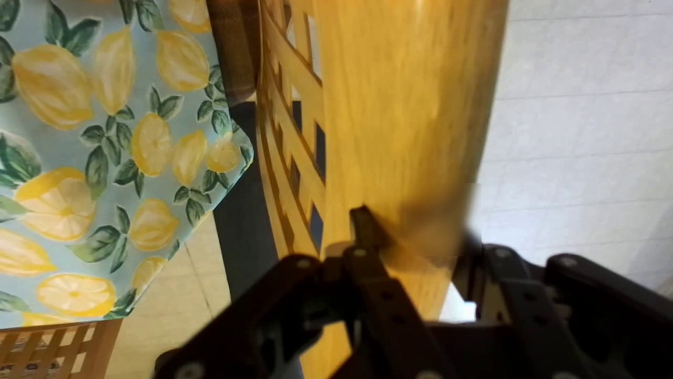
**depth of the top rail seen at (x=399, y=115)
(in centimeters)**
12.9 centimeters.

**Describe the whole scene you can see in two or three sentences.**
A smooth, honey-coloured piece of wood with a lattice beside it, which looks like part of a chair, runs down the middle of the view, with my black gripper at the bottom. On the left is a light blue cloth printed with yellow lemons and green leaves, with another brown lattice below it. The right side shows a pale surface with thin lines across it.

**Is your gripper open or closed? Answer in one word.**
Open

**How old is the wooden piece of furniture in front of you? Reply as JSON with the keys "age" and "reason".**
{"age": null, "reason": "I can't tell how old it is from a photo."}

